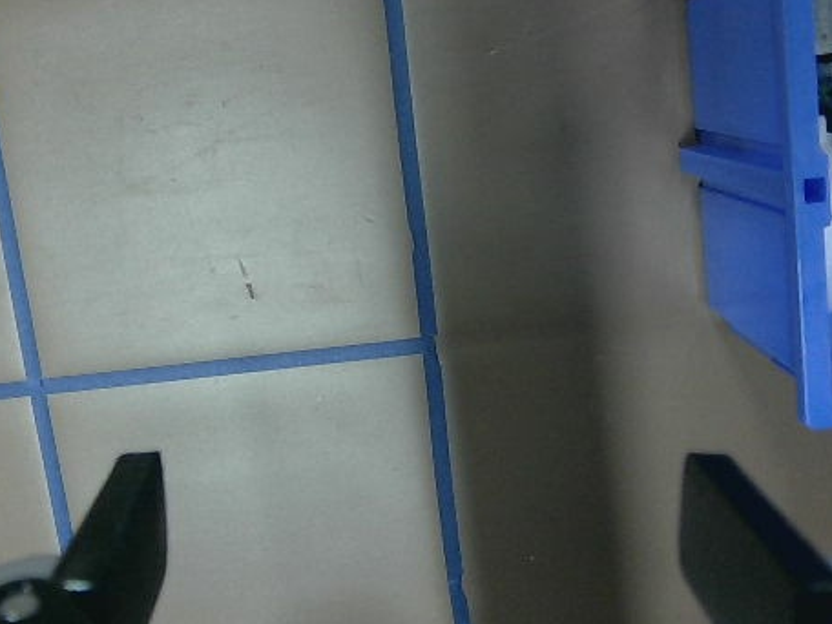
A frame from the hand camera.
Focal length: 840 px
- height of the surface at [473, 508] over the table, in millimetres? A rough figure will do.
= 0
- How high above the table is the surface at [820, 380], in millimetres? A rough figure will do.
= 130
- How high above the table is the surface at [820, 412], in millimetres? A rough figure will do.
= 130
